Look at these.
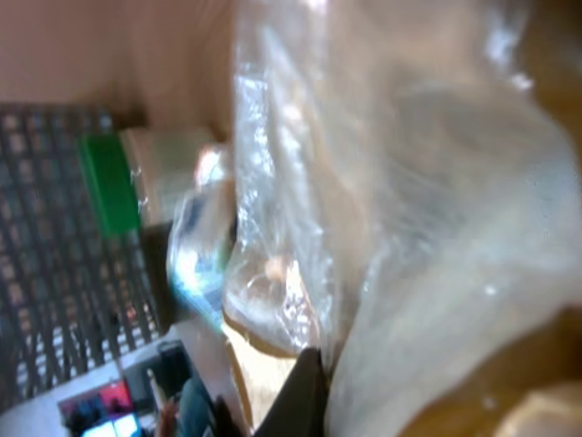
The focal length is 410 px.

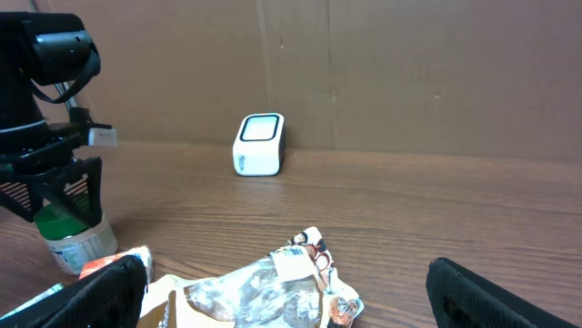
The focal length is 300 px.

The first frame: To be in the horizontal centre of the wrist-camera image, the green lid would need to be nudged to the right.
